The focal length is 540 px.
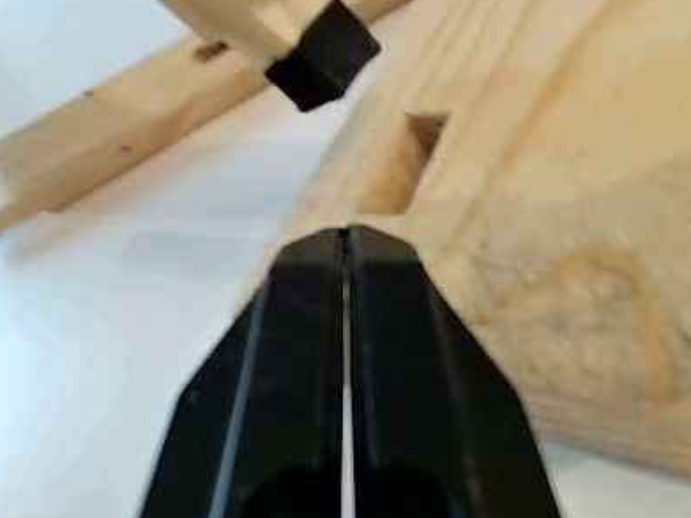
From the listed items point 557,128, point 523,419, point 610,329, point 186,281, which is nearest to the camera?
point 523,419

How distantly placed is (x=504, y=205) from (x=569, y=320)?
2.9cm

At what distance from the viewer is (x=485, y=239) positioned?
0.110 metres

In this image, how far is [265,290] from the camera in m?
0.075

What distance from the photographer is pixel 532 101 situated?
0.129 metres

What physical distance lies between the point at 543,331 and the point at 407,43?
10.7 centimetres

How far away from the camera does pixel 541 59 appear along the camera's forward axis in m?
0.137

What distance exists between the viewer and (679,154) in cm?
10.5

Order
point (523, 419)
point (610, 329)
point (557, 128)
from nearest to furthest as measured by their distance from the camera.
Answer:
point (523, 419) → point (610, 329) → point (557, 128)

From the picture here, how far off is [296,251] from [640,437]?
0.205 ft

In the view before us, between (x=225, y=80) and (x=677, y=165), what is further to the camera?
(x=225, y=80)

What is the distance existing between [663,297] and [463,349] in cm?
4.4

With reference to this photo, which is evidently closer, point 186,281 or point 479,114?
point 479,114

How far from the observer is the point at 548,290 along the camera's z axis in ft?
0.323

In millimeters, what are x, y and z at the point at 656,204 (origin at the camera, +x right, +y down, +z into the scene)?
(57, -10, 101)

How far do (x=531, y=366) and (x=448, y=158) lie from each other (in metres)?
0.057

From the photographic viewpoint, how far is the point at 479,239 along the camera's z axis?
0.110 metres

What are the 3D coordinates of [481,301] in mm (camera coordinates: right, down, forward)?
(25, 8, 102)

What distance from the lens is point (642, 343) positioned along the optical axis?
8.9 centimetres

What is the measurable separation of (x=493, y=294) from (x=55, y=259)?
17.9 centimetres

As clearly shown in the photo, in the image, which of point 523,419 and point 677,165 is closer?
point 523,419

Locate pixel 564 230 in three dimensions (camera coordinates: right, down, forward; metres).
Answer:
(0.042, -0.006, 0.104)

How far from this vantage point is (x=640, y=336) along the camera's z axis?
0.089 m
